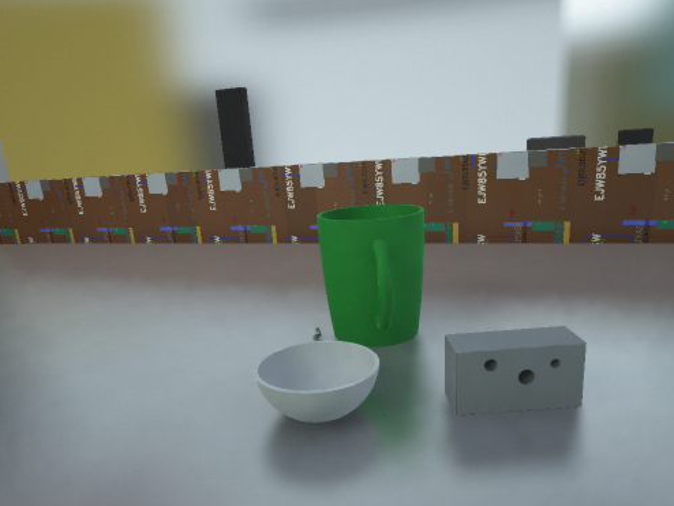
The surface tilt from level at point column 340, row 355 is 72 degrees.
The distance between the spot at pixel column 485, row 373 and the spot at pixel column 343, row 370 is 102 millimetres.
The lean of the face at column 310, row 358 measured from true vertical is 21 degrees.
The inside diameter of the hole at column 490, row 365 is 8 millimetres.
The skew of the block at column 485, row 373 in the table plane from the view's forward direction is 89 degrees.
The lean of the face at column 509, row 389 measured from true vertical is 0 degrees.
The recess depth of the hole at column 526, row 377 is 14 millimetres.
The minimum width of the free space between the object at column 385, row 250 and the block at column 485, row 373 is 61 millimetres.
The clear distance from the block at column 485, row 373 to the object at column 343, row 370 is 46 millimetres.
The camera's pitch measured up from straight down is 78 degrees.
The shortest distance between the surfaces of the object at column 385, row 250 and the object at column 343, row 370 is 40 millimetres.
